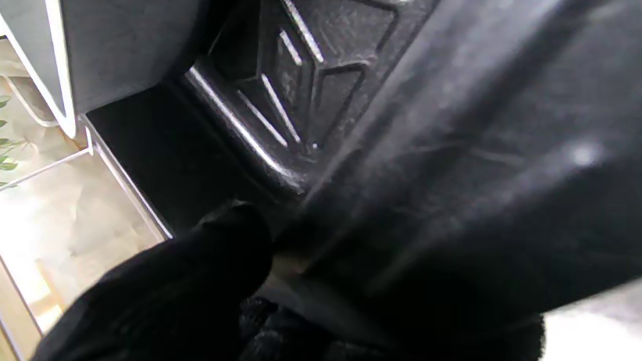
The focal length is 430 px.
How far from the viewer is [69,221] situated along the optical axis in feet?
2.378

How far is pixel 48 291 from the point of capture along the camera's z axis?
0.649 meters

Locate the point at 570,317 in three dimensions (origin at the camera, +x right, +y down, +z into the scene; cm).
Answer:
(9.0, 5.0, 17.5)

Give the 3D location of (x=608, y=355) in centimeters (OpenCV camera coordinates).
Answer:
(10.1, 6.2, 17.3)

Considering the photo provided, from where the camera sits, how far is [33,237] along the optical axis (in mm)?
680

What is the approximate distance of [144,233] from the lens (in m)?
0.781

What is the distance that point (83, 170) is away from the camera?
2.584 feet

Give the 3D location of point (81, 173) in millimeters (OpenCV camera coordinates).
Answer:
(-478, -15, 784)

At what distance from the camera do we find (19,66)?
2.818 feet

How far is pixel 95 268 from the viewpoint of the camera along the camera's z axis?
0.706 m

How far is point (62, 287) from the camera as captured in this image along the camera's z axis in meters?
0.662

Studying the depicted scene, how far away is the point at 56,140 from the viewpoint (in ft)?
2.613
